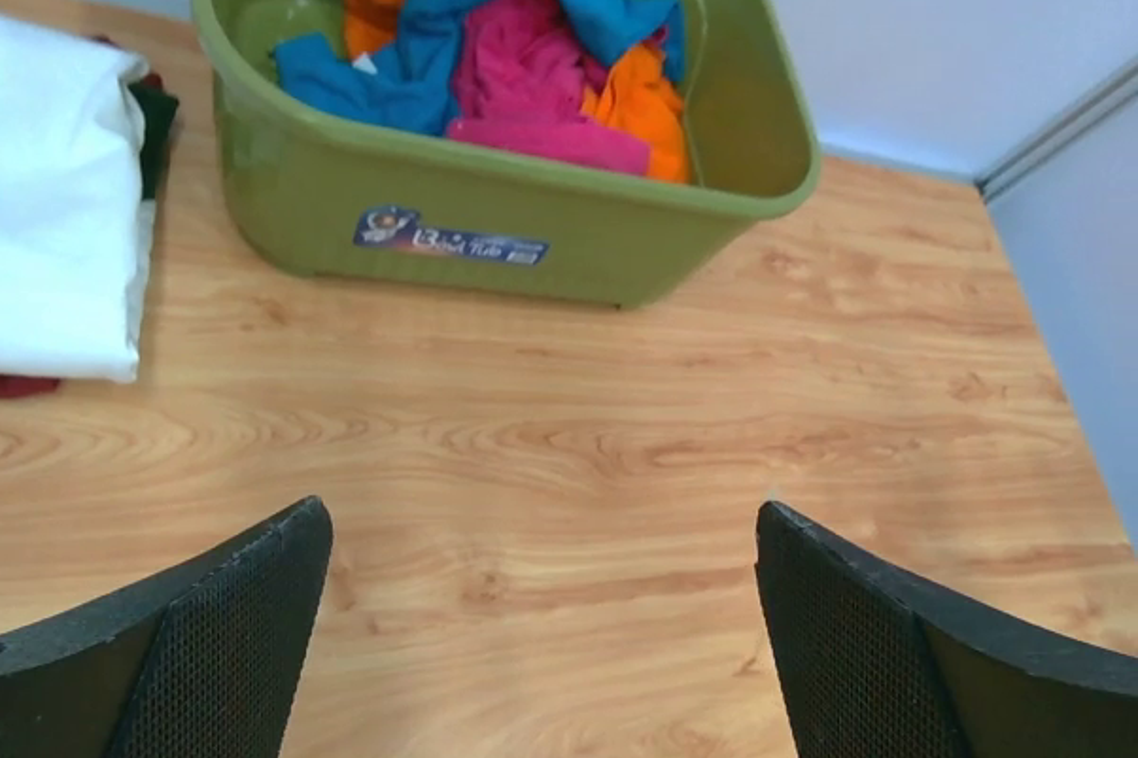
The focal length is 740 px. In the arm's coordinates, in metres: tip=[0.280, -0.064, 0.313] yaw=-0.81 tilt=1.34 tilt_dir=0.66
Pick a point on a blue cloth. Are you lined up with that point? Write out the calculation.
Blue cloth: at (405, 97)
Spot straight below the gripper: (334, 682)
Offset right in the image ≈ -0.010 m (measured parallel to the ground, though from here the point appears right of the landing spot)
Offset up in the image ≈ 0.368 m
Image right, in the arm's axes = (cos(yaw), sin(yaw)) = (cos(-0.81), sin(-0.81)) = (0.689, -0.724)
Image up, in the arm's axes = (-sin(yaw), cos(yaw)) = (0.724, 0.689)
Move = offset right × image right + offset up × image up = -0.010 × (0.689, -0.724) + 0.368 × (0.724, 0.689) = (0.260, 0.261) m
Goal = tip + move = (0.280, -0.064) + (0.260, 0.261) = (0.540, 0.197) m
Distance to move = √(0.260² + 0.261²) = 0.368 m
Lined up (within 0.02 m)? 0.368 ≥ 0.02, so no
